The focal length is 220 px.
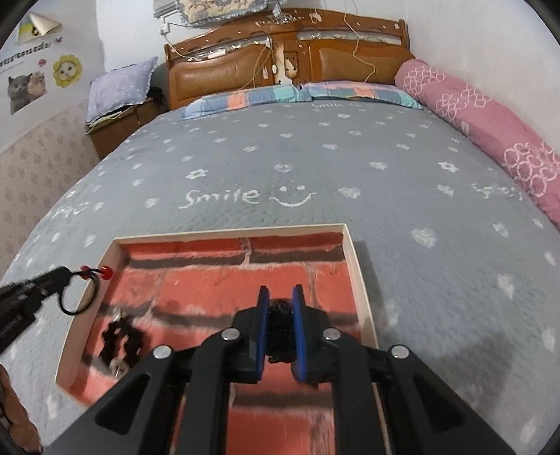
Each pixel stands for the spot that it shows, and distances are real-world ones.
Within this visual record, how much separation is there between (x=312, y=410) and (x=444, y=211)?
34.3cm

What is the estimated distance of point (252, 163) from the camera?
484 mm

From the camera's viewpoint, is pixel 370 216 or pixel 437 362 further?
pixel 370 216

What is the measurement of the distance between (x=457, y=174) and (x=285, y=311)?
52.0 centimetres

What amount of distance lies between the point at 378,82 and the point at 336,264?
1448 mm

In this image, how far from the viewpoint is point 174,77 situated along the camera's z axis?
4.108ft

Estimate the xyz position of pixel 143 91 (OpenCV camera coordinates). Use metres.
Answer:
(-0.956, -0.963, 1.146)

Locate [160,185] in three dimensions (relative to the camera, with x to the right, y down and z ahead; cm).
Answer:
(-28.1, -10.1, 46.9)

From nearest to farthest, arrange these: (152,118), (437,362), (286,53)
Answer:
1. (437,362)
2. (286,53)
3. (152,118)

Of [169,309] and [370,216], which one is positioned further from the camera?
[370,216]

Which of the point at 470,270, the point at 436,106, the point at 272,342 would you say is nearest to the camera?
the point at 272,342

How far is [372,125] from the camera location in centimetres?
64.8

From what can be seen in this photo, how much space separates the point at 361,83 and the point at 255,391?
141.7 cm

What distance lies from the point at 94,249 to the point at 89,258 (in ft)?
0.074

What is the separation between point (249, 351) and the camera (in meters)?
0.067

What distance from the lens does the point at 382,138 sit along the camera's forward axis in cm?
55.4

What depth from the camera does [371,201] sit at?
0.337 m

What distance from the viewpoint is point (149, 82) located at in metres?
1.185

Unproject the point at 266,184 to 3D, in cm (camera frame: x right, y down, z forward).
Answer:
(-2.5, -7.9, 40.8)

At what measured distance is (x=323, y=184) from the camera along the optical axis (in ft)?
1.277

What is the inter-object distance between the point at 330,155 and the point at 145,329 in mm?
475

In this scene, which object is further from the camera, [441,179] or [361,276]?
[441,179]

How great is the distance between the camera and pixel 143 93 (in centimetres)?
114.8
